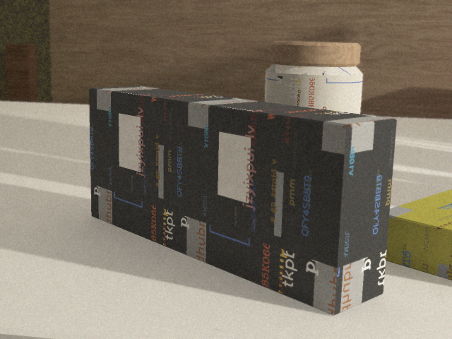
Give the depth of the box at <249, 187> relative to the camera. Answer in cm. 31.4
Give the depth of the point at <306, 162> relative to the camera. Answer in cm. 28.6
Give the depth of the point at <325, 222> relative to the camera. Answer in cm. 28.2
